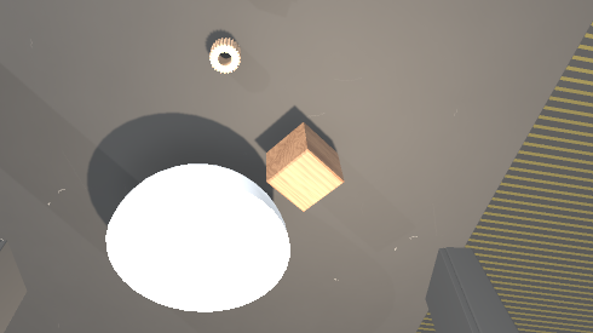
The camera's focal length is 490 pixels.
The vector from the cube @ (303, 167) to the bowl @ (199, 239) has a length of 17.2 centimetres.
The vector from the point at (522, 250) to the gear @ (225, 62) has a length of 162.5 centimetres.
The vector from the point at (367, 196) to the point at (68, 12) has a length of 33.6 centimetres.
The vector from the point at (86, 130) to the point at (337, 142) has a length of 24.3 centimetres.
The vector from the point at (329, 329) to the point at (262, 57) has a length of 39.2 centimetres.
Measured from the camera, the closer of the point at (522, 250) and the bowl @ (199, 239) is the bowl @ (199, 239).
